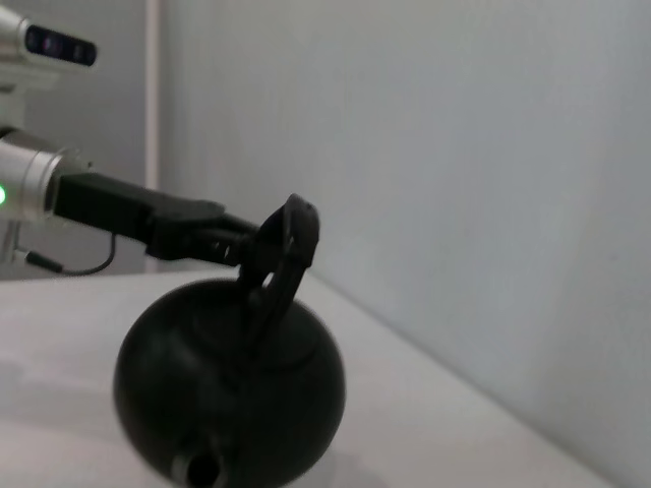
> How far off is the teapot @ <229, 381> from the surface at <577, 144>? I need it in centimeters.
About 31.7cm.
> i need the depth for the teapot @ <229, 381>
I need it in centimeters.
It's roughly 30.5cm from the lens.
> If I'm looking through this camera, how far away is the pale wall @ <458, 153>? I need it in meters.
Estimated at 0.577m.
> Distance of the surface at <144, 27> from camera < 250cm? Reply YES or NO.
YES
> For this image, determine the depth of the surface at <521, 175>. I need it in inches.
Around 20.2in.
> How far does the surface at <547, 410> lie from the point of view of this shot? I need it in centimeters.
I'd say 51.5cm.
